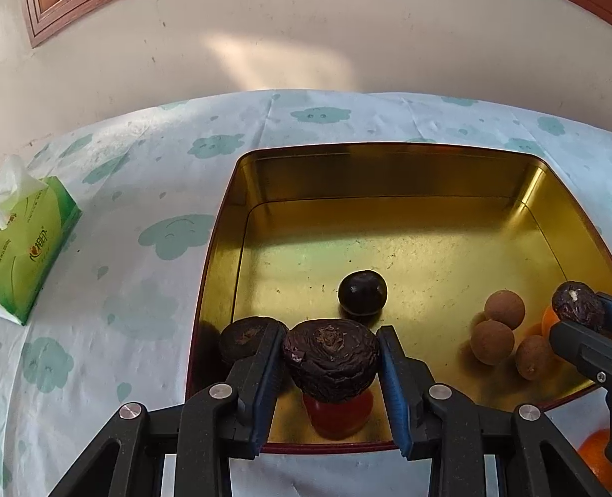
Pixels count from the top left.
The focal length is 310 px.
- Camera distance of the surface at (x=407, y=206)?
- 0.22 metres
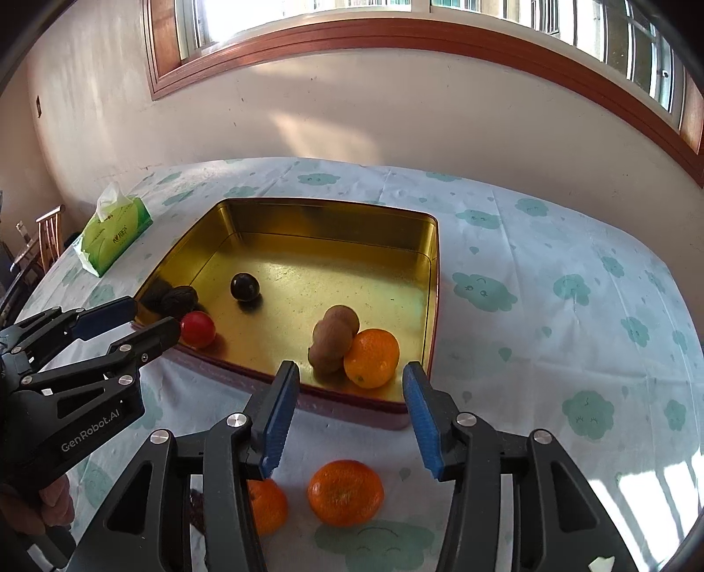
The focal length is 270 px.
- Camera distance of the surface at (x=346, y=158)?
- 0.55 metres
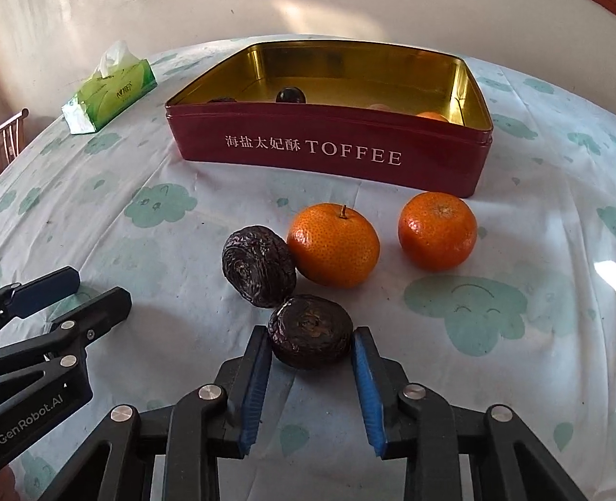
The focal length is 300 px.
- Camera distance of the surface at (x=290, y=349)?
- 0.11 metres
